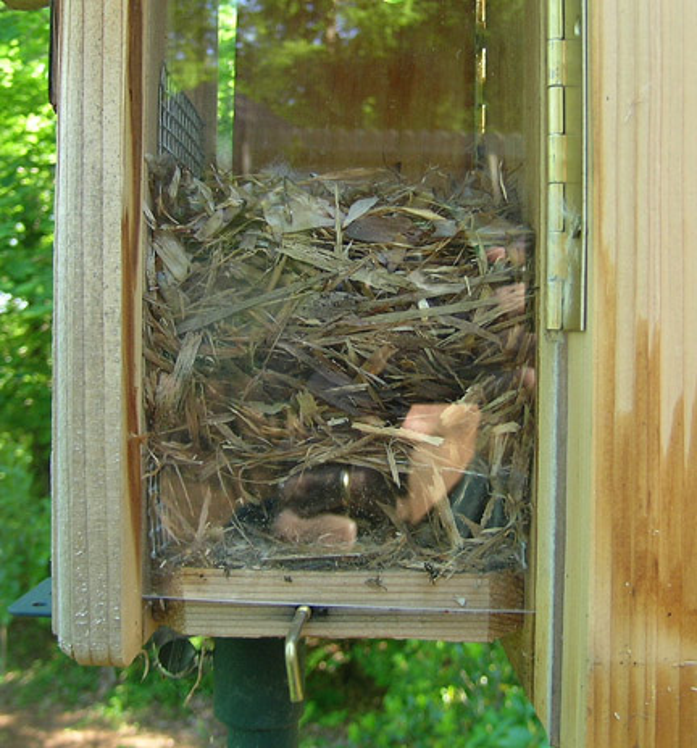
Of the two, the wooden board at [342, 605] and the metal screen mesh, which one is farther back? The metal screen mesh.
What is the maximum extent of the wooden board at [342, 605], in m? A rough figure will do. Approximately 0.13 m.
